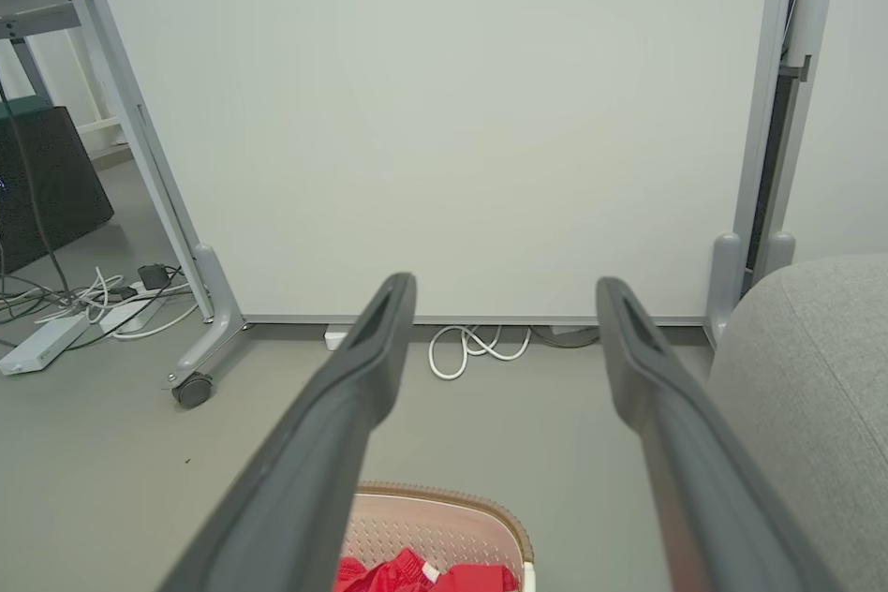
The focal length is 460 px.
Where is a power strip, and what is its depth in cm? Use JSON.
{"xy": [41, 344], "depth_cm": 100.7}
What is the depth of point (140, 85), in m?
0.732
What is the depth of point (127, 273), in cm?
142.5
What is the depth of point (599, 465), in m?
0.655
